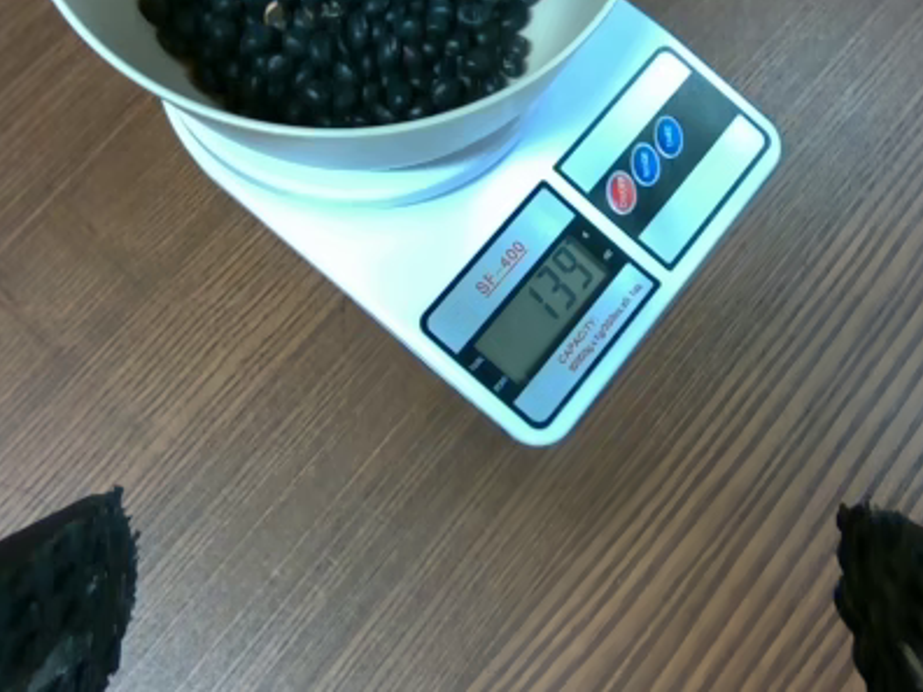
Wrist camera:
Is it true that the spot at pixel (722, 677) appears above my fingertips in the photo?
No.
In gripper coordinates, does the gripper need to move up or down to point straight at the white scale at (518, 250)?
Down.
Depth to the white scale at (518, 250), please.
~0.262 meters.
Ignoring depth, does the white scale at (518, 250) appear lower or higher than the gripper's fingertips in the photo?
Higher.
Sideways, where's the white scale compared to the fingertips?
0.006 meters to the right.
